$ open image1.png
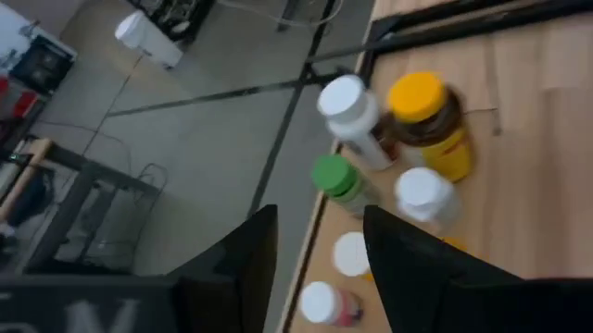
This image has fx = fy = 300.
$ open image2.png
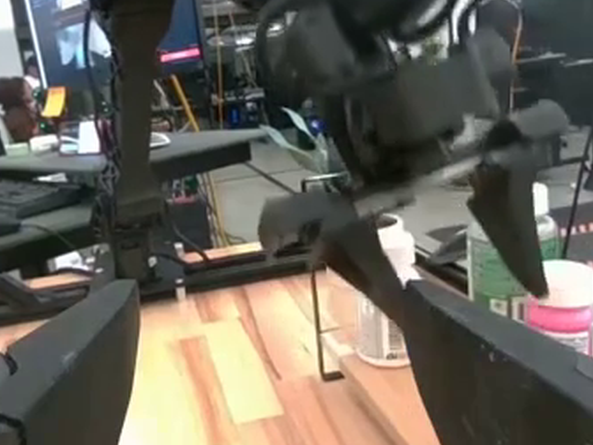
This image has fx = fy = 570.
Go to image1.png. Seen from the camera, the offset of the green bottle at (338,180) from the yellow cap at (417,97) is 6.3 centimetres left, 7.5 centimetres down and 5.4 centimetres forward.
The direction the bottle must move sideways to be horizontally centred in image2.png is left.
